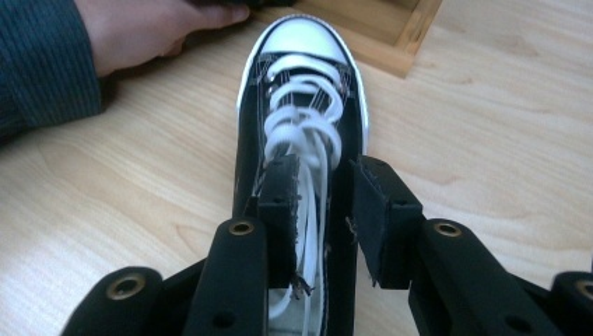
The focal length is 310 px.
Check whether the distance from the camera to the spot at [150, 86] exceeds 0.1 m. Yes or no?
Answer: yes
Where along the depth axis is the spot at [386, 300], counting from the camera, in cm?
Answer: about 18.2 cm
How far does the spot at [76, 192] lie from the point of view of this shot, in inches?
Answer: about 8.1 in
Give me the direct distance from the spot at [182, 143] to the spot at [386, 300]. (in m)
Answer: about 0.175 m
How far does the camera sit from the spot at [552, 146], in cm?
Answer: about 23.5 cm
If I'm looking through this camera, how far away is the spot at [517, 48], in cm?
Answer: about 28.0 cm
